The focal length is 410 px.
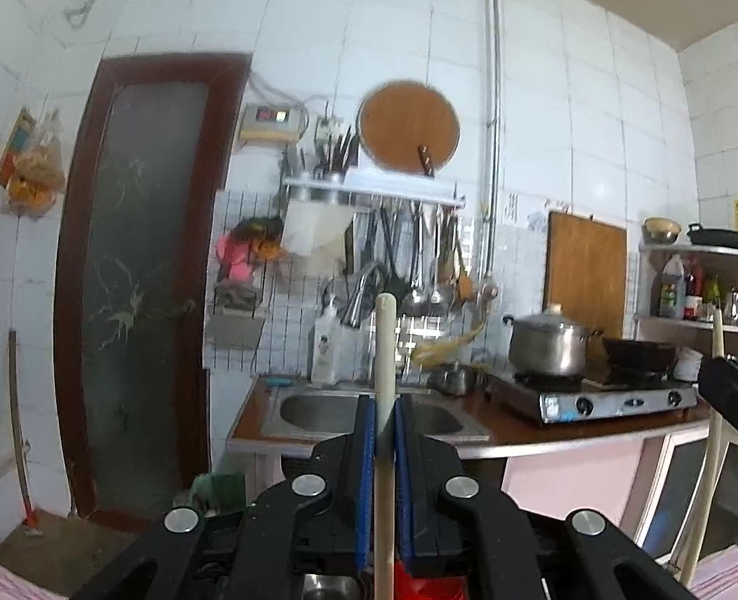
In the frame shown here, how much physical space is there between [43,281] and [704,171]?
315.0 centimetres

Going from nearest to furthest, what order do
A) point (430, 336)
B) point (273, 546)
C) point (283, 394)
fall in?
point (273, 546) → point (283, 394) → point (430, 336)

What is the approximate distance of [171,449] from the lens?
129.3 cm

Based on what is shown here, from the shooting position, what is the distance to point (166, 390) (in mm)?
1289

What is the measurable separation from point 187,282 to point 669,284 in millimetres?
1921

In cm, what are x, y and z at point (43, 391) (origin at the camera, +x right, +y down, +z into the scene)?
(-128.0, 34.9, 119.3)

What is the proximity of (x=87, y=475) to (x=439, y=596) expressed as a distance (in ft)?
4.50

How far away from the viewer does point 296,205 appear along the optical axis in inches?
46.07

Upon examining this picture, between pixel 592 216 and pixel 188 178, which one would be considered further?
pixel 592 216

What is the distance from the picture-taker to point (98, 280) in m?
1.24

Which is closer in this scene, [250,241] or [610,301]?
[250,241]

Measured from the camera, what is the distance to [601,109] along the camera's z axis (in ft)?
4.98

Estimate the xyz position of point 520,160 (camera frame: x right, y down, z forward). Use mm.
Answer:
(584, -544, 1445)

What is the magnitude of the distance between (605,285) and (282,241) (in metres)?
1.29

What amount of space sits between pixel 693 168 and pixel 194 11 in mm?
2564

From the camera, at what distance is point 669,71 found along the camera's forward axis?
161.7cm

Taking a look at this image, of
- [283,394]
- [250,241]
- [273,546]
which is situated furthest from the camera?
[250,241]

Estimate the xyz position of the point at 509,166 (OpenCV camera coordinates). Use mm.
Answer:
(531, -514, 1437)

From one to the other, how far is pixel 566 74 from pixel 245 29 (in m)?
1.38

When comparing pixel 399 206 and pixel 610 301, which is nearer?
pixel 399 206

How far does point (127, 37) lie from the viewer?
3.869 ft

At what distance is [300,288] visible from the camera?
1324 millimetres

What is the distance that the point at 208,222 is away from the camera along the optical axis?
4.214 feet
